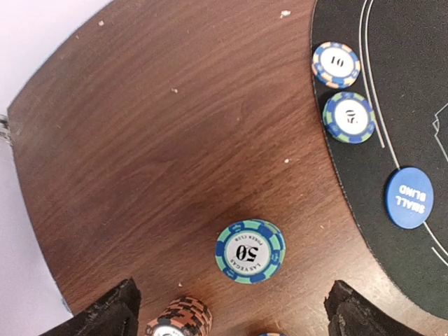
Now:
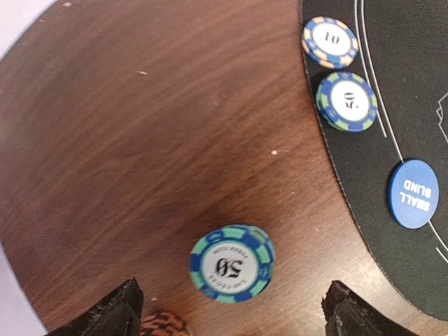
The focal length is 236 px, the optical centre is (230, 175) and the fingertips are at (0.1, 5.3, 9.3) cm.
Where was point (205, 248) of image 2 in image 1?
[228, 236]
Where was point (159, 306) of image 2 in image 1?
[184, 291]
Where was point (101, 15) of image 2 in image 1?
[134, 36]
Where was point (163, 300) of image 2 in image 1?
[188, 286]
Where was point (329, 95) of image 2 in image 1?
[333, 112]
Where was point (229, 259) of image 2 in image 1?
[247, 245]
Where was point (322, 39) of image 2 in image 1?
[328, 63]
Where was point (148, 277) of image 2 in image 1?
[176, 265]
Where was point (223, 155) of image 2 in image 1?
[244, 163]
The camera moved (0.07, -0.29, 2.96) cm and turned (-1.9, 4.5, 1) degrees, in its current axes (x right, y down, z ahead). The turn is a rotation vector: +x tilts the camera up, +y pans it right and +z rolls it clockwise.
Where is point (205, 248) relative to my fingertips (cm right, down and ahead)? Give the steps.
In image 1: (228, 236)
Lens distortion: too large to triangulate
Depth: about 11.1 cm
Right of the camera: about -1.2 cm
Down from the camera: about 3.6 cm
Offset = (right, down, depth) - fingertips = (-1.2, 3.6, 11.1) - (0.1, 5.3, 9.3) = (-1.3, -1.7, 1.8) cm
Would the fingertips close on that exact spot? no
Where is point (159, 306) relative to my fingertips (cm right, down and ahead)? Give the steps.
In image 1: (184, 291)
Lens distortion: too large to triangulate
Depth: about 14.5 cm
Right of the camera: about -5.0 cm
Down from the camera: about 9.3 cm
Offset = (right, down, depth) - fingertips = (-5.0, 9.3, 14.5) - (0.1, 5.3, 9.3) = (-5.1, 4.0, 5.2) cm
Would the fingertips close on that exact spot? no
